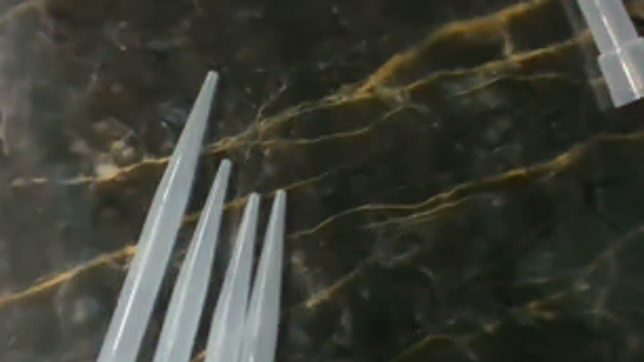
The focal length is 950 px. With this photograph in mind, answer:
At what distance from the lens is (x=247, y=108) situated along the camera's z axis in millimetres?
289

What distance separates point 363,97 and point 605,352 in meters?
0.105

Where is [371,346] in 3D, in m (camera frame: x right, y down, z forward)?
(0.015, 0.050, 0.287)

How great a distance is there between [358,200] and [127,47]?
8.5 cm

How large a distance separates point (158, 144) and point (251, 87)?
0.109ft

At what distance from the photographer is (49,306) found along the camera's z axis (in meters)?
0.287

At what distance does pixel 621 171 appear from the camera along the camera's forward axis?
288 mm

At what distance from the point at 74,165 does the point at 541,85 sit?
14.3 centimetres

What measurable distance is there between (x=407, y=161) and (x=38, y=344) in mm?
126

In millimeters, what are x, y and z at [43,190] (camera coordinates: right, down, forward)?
(-86, 3, 288)

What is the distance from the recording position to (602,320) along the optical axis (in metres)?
0.287

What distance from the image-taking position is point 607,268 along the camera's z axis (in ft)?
0.943

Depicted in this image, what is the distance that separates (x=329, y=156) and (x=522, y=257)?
65 millimetres

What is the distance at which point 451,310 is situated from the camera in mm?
287

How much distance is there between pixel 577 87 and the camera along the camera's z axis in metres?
0.288

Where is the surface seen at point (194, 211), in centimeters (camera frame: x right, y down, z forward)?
(-3.9, 0.9, 28.7)

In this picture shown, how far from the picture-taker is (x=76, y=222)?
288mm

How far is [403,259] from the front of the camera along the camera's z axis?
288mm
